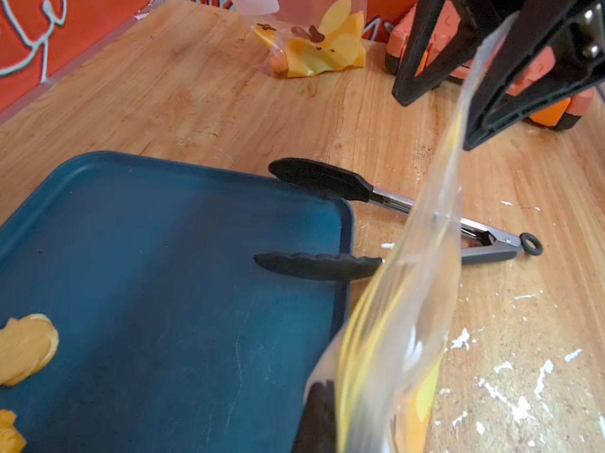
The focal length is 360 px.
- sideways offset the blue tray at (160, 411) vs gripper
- From here, 11.0 centimeters to the left.
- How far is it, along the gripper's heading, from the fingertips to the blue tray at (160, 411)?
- The blue tray at (160, 411) is 7.6 centimeters ahead.
